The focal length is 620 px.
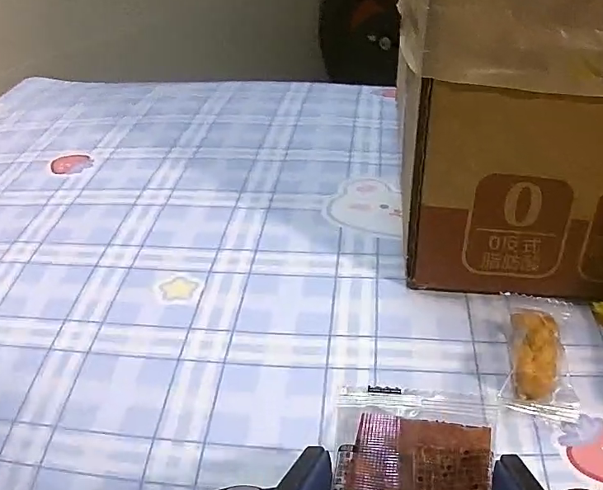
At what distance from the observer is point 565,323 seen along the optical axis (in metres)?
0.220

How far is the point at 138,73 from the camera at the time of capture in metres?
1.130

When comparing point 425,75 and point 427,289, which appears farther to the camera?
point 427,289

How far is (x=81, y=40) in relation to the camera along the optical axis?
1.005 metres

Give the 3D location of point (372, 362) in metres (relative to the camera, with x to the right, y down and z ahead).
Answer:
(0.024, 0.040, 0.208)

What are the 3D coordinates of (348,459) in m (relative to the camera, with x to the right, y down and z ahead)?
(0.011, 0.055, 0.153)

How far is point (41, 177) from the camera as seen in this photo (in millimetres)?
335

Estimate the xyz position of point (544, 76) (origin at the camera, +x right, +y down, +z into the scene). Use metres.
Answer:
(0.075, -0.056, 0.183)

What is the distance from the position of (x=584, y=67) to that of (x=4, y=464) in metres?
0.225

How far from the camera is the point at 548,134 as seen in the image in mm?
195

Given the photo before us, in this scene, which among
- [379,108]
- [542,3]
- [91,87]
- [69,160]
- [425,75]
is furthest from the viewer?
[91,87]

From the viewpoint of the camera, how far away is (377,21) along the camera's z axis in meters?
1.249

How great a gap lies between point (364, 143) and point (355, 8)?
1.030 meters

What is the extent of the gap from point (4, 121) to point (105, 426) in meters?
0.324

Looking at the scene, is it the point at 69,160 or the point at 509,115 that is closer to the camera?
the point at 509,115

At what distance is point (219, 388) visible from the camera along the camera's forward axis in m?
0.200

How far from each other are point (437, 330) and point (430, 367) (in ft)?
0.065

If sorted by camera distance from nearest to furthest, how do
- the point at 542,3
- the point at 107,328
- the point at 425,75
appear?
the point at 542,3 < the point at 425,75 < the point at 107,328

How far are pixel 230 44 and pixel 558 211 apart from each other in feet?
3.847

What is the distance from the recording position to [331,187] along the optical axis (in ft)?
1.021

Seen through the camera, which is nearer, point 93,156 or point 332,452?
point 332,452

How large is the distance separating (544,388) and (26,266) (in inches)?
8.70

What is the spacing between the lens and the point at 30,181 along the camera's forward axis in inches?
13.09
